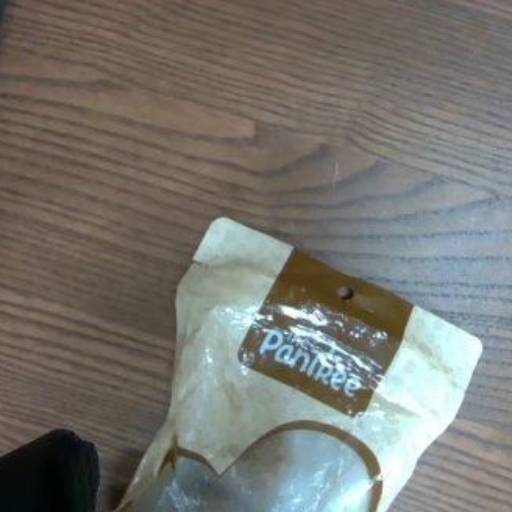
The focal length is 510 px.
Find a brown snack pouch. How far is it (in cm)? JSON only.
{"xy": [323, 373], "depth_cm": 25.1}
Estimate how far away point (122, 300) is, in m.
0.268
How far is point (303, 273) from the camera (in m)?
0.256
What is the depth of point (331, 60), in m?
0.266
